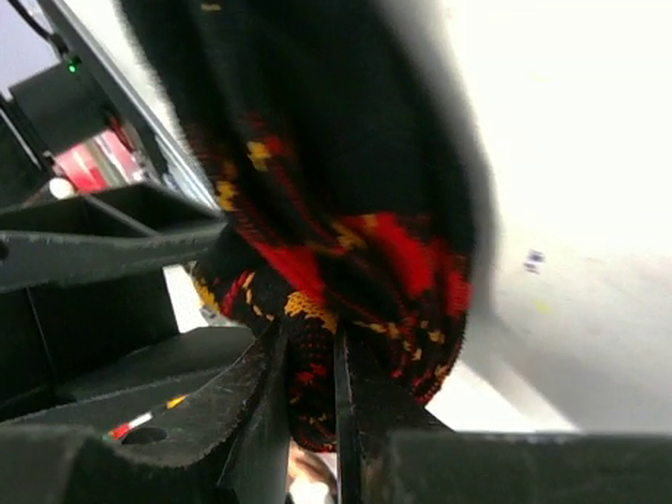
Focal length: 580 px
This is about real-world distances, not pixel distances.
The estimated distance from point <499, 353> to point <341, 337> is 0.038 meters.
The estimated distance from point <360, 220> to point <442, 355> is 0.042 meters.
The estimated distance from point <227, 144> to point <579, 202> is 0.058 meters.
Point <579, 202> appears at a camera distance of 0.081 meters.
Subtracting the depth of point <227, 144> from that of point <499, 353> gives 0.031 meters.
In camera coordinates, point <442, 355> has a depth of 0.128 meters.
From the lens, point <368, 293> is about 0.115 meters away.
